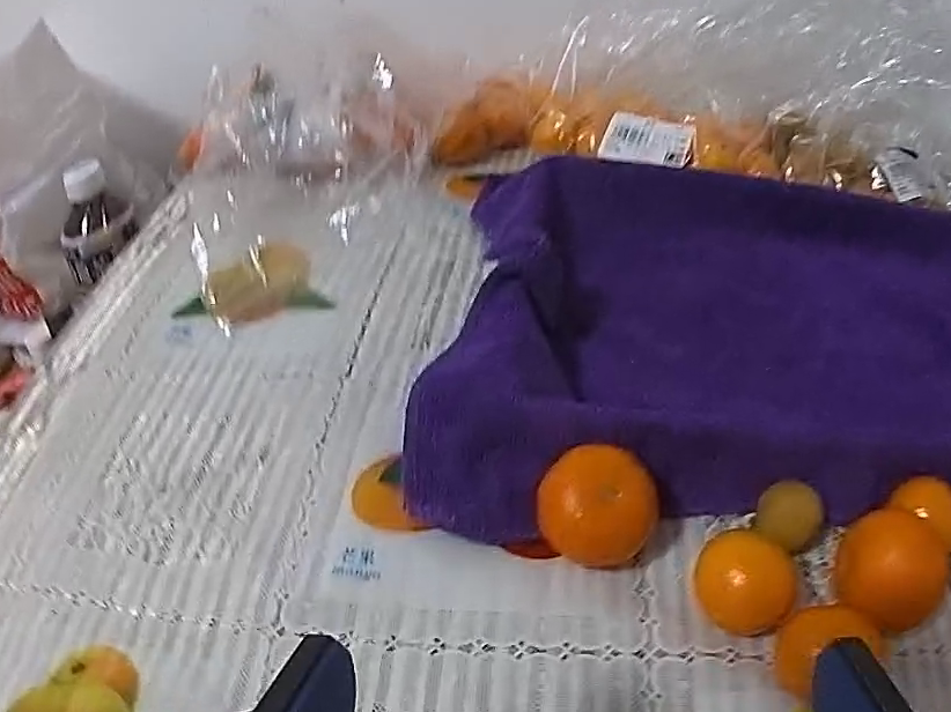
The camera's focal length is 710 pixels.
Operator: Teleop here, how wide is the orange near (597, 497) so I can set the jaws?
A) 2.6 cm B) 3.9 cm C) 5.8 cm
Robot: B
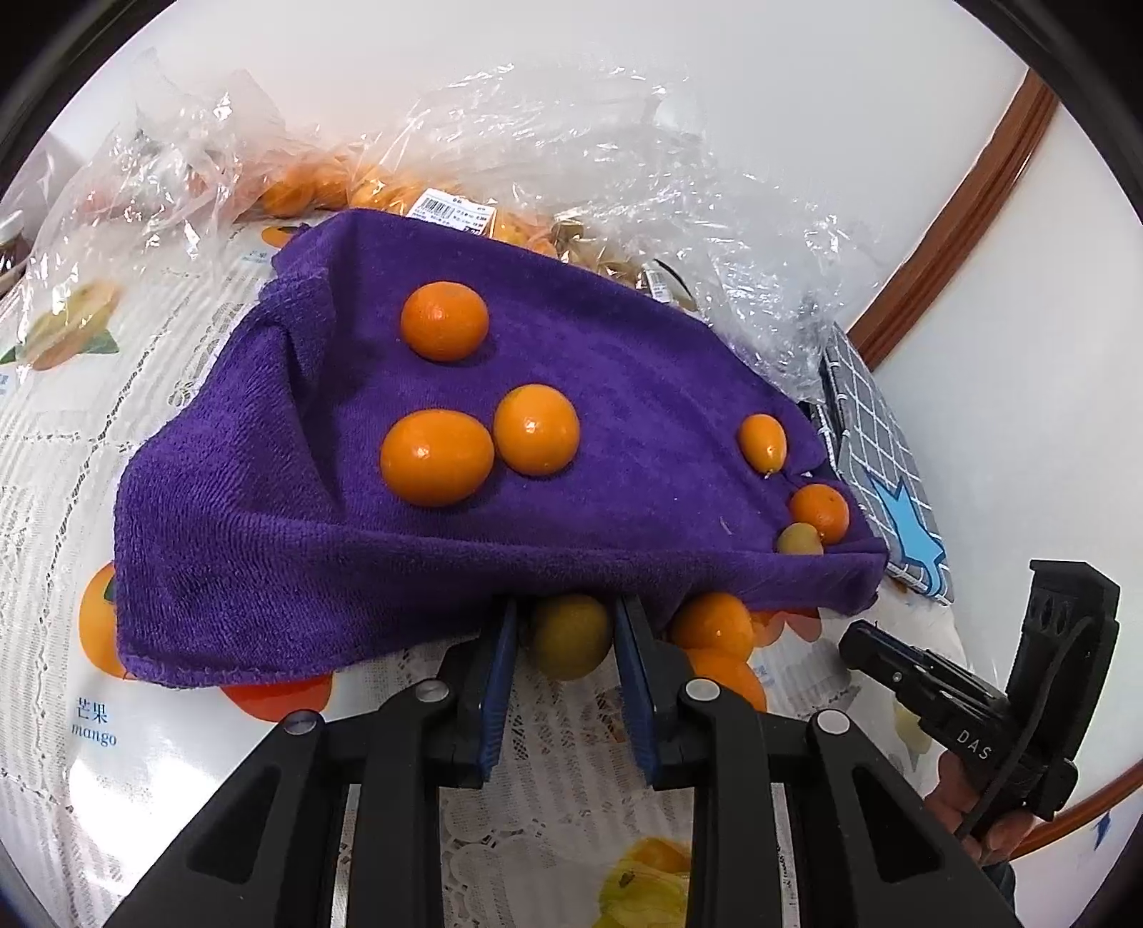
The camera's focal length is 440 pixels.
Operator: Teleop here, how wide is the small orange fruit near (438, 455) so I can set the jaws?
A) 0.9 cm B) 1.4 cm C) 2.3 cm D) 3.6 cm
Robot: D
